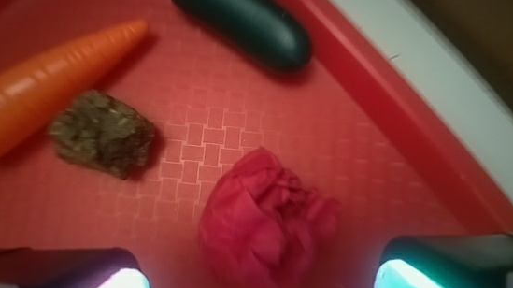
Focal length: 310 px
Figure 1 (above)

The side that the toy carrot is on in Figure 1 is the left.
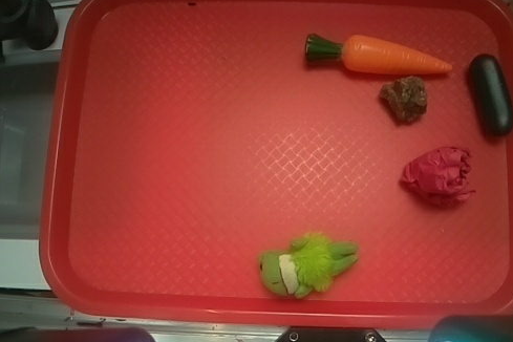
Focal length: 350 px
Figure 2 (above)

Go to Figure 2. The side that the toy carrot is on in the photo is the right.
